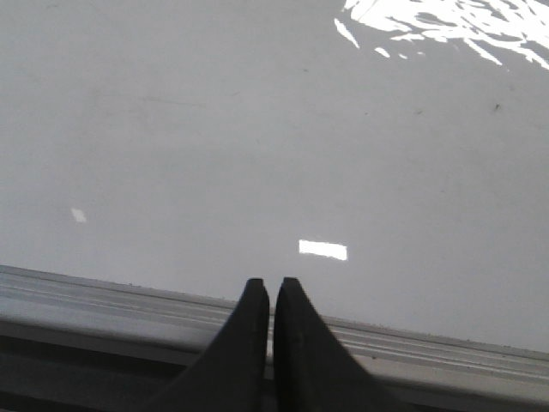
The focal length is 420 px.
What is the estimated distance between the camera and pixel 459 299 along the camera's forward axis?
0.169m

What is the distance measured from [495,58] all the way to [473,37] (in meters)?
0.013

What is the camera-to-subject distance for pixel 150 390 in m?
0.158

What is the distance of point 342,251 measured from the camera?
0.561 ft

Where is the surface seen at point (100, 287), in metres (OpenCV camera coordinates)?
(-0.068, 0.038, 0.166)

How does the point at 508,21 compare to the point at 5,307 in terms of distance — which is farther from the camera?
the point at 508,21

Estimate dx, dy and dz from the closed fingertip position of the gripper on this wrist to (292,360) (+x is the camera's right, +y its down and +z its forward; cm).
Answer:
(0.4, -0.2, -3.9)

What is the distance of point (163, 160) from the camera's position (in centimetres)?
17.4

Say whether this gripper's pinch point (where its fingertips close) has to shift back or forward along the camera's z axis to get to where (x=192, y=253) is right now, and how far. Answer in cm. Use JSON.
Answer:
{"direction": "forward", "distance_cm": 5.5}

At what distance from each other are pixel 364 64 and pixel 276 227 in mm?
76

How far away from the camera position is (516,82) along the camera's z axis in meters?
0.173

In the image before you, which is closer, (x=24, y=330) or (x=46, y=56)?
(x=24, y=330)

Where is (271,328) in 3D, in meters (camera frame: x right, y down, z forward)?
(-0.001, 0.038, 0.116)

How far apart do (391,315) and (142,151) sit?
0.394 feet

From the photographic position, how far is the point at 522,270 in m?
0.169

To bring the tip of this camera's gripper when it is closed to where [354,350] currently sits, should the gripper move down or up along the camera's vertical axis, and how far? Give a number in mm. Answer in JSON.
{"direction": "down", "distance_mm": 30}

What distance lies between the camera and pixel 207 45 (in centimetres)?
17.7

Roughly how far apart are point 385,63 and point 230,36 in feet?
0.214

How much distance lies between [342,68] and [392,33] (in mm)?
25

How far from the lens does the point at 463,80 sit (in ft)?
0.570

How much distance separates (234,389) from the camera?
6.6cm

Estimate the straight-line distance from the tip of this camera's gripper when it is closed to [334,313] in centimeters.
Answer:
6.0

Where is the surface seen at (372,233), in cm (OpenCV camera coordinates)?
(3.9, 1.8, 17.1)

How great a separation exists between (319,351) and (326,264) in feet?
0.306
